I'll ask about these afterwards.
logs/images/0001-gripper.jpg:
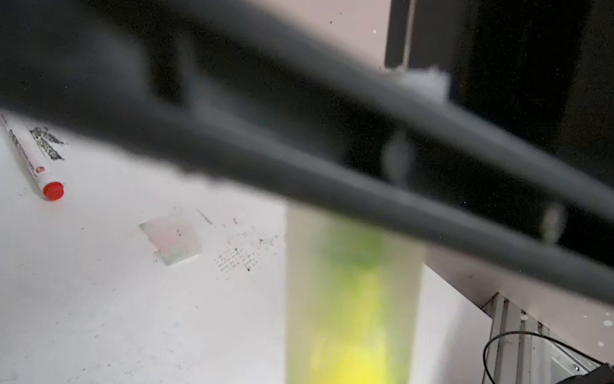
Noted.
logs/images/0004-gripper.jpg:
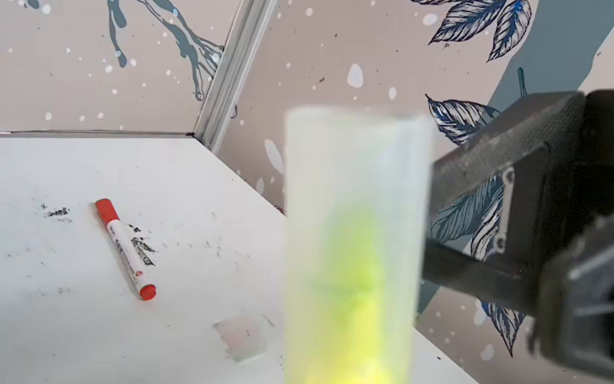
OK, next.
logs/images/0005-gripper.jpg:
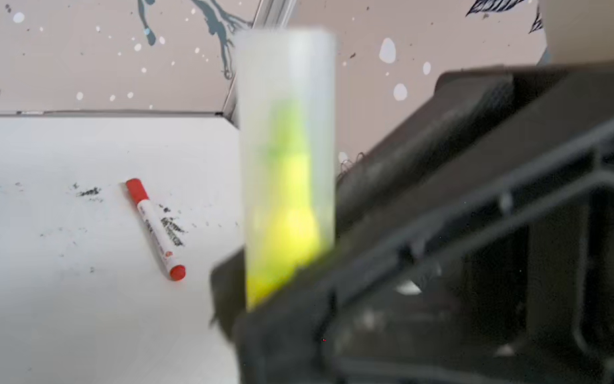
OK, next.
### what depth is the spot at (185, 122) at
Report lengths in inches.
29 inches

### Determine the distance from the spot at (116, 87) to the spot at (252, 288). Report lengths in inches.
27 inches

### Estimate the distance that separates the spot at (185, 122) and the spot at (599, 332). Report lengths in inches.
28 inches

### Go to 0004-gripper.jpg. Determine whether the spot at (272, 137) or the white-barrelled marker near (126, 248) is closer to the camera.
the white-barrelled marker near (126, 248)

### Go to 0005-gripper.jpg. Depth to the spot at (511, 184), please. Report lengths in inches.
3 inches

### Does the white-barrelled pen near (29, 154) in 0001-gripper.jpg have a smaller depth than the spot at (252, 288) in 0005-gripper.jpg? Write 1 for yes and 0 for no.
0

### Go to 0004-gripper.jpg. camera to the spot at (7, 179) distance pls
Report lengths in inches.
20 inches

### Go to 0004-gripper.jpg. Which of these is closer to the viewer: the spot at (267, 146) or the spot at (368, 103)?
the spot at (368, 103)

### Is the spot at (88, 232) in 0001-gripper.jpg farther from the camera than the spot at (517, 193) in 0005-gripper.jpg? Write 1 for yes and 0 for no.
1

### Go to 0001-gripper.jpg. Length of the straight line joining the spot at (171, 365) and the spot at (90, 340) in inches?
2 inches

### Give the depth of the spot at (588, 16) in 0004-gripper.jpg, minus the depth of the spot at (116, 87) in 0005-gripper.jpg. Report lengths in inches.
-5 inches

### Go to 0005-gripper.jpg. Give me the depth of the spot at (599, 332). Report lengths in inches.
3 inches

